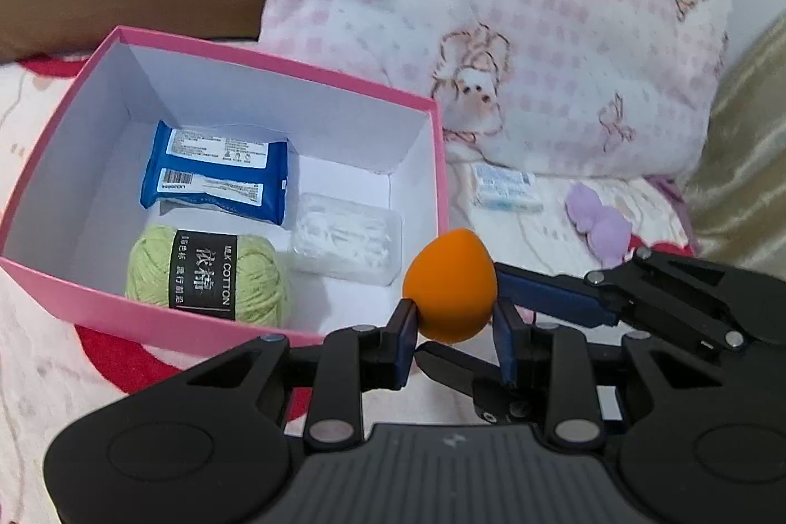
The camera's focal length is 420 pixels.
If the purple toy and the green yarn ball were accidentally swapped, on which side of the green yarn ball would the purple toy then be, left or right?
left

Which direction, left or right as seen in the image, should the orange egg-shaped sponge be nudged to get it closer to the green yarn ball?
left

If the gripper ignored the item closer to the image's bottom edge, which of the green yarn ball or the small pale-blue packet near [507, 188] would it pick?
the small pale-blue packet

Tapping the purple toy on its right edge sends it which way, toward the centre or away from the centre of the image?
toward the centre

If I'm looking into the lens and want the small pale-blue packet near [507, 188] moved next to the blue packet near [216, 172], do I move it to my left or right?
right

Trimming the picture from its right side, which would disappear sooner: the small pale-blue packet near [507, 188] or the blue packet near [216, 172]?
the small pale-blue packet

